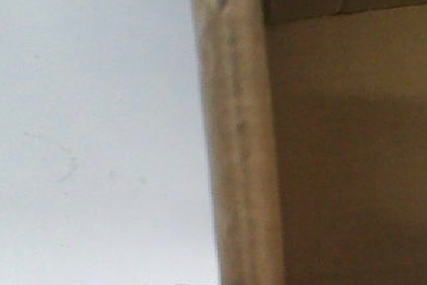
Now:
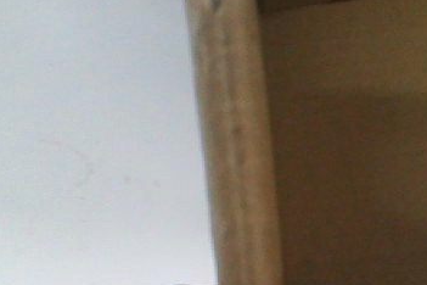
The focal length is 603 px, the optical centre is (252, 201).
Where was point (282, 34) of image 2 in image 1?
[284, 41]
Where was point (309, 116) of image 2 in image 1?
[309, 125]
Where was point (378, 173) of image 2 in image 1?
[378, 184]
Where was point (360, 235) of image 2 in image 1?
[358, 246]
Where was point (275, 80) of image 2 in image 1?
[276, 88]
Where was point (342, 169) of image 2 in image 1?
[341, 180]
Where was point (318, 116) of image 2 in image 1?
[318, 125]
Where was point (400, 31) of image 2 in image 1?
[402, 41]
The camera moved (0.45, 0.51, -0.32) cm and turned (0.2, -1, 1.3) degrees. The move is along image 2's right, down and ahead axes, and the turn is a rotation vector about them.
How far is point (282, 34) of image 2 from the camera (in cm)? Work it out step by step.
In image 1: (284, 41)
Lens distortion: small
Without the rotation = (284, 41) rotated by (-0.2, 1, -1.3) degrees = (291, 42)
Disparity in x = 291 - 282 = 9 px, too small to triangulate
Depth by eye ≈ 31.2 cm
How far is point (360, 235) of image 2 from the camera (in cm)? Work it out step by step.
In image 1: (358, 246)
Lens distortion: small
Without the rotation = (358, 246) rotated by (-0.2, 1, -1.3) degrees = (370, 246)
Disparity in y = 246 - 235 = 11 px
Pixels from centre = 246 - 201 = 45 px
Depth = (focal length * move down - pixels from centre * move ahead) / disparity = (603 * 0.51 - 45 * (-0.32)) / 11 = (307.53 - (-14.4)) / 11 = 321.93 / 11 = 29.3 cm
